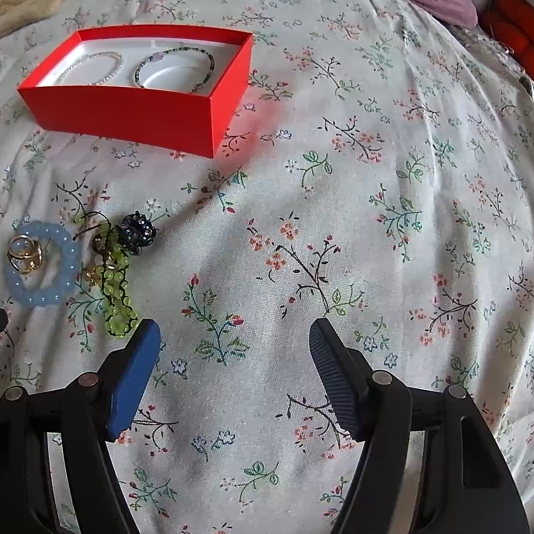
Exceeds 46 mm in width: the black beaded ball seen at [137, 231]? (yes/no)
no
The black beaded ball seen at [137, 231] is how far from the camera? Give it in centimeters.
roughly 15.9 cm
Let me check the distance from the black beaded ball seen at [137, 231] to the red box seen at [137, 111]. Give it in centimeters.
roughly 8.2 cm
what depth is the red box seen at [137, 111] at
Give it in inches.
roughly 6.3 in
